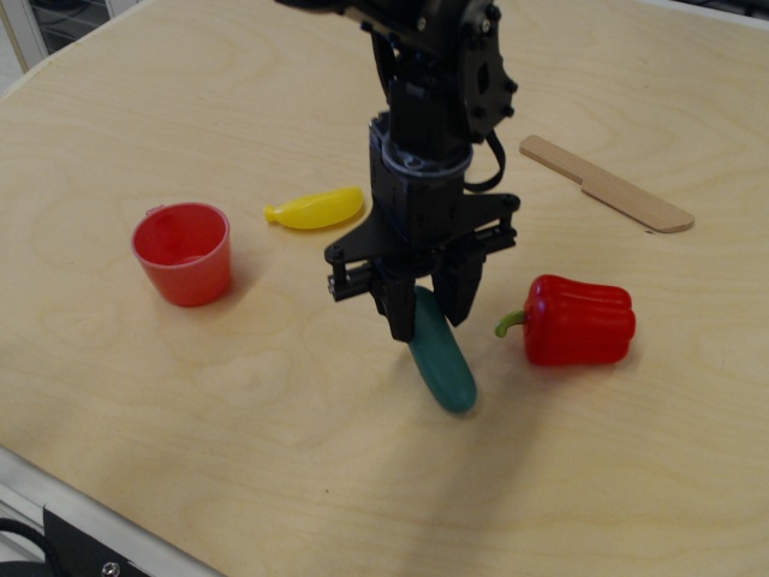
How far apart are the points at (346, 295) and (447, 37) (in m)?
0.136
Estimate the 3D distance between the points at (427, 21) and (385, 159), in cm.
8.1
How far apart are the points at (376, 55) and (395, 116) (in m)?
0.026
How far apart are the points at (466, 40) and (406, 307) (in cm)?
14.3
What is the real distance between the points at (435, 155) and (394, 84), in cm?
3.3
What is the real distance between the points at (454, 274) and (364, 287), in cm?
5.0
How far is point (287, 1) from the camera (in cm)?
21.1
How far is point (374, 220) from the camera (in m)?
0.355
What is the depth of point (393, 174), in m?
0.331
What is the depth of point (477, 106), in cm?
29.3
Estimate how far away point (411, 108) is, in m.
0.299
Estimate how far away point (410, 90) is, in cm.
29.3
